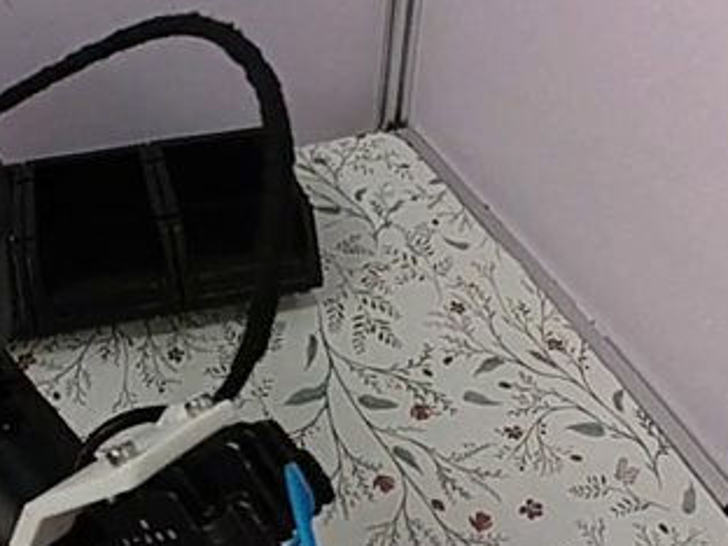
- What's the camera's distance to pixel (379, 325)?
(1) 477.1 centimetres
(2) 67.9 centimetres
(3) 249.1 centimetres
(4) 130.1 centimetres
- 2
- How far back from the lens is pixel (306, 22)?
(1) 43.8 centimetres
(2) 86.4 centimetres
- 2
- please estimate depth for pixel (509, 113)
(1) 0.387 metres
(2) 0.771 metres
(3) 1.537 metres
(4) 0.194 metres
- 2
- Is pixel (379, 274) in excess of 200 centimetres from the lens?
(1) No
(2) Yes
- 1
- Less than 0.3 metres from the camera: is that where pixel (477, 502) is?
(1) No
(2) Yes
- 1
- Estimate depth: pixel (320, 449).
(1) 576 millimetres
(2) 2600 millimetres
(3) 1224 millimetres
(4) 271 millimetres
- 1
